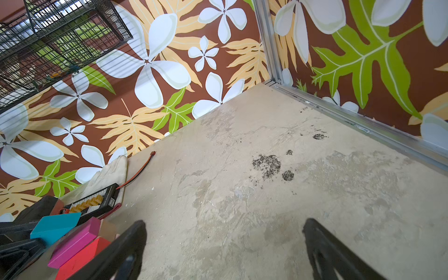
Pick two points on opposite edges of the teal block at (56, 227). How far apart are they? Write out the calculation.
Real size: about 3.5 cm
Edge pixels: (48, 215), (63, 236)
Apparent size = sqrt((63 - 48)^2 + (236 - 215)^2) = 26 px
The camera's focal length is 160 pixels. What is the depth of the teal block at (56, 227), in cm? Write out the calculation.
Depth = focal length * real size / apparent size = 160 * 3.5 / 26 = 21.5 cm
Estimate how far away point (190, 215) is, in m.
0.281
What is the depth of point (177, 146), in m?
0.482
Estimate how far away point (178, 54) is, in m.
0.495
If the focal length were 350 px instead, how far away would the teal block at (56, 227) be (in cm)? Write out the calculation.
Depth = focal length * real size / apparent size = 350 * 3.5 / 26 = 47.1 cm
